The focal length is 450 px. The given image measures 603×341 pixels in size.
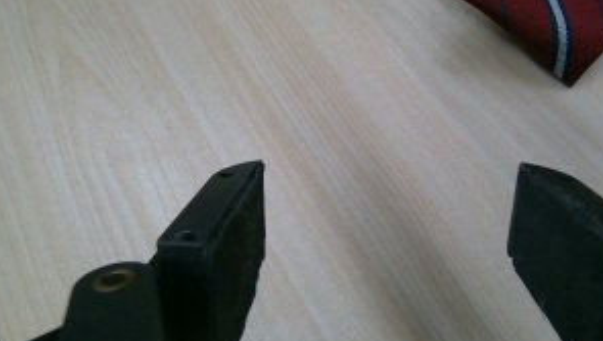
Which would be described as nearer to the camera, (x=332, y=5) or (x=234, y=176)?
(x=234, y=176)

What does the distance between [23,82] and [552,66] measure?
0.223 metres

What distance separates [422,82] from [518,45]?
1.58 inches

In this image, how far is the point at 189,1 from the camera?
0.203 metres

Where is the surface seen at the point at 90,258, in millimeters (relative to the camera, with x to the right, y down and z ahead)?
(-81, 34, 182)

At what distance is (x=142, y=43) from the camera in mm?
202

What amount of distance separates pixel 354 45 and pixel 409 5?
1.14 inches

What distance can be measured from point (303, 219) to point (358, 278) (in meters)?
0.030

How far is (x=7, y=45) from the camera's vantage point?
8.59 inches

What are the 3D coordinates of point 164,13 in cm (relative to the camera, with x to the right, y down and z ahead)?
(-6.1, -7.1, 20.4)

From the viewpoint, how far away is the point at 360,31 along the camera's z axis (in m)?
0.180

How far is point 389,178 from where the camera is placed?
16.3 cm

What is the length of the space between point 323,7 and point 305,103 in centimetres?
4.4

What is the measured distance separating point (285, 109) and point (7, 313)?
13.3 centimetres

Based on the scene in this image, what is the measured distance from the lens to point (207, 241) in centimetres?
7.0

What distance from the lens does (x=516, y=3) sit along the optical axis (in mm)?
142

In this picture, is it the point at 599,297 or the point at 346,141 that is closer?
the point at 599,297

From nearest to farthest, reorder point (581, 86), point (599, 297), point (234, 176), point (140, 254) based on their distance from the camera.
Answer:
point (599, 297), point (234, 176), point (581, 86), point (140, 254)

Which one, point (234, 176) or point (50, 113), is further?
point (50, 113)

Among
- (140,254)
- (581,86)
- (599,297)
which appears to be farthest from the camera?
(140,254)

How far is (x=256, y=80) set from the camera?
7.29 inches

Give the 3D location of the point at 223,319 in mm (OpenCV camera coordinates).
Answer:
(-13, 25, 76)

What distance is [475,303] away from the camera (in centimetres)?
14.6
